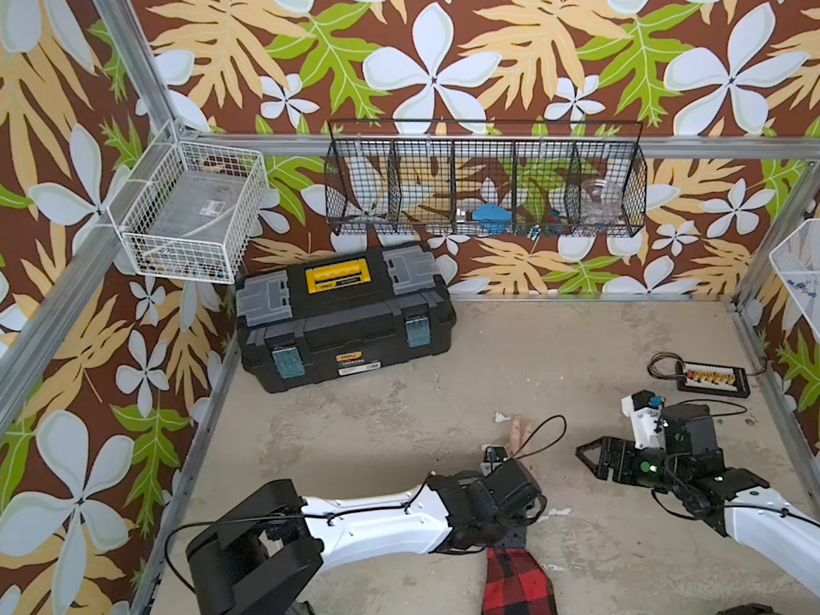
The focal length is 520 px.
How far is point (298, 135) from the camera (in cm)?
95.0
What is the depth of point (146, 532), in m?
0.884
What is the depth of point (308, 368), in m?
1.007
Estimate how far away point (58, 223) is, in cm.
68.7
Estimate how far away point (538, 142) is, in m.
0.934
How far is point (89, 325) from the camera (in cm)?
74.1
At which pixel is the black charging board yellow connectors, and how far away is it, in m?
(700, 377), 1.066 m
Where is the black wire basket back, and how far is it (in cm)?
(430, 175), 99.9 cm
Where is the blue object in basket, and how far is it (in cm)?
(495, 220), 95.4 cm
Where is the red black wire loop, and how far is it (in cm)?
(679, 373), 108.2 cm
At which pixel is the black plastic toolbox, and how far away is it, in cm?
(344, 315), 97.0 cm
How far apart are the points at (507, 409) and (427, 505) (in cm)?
47.9
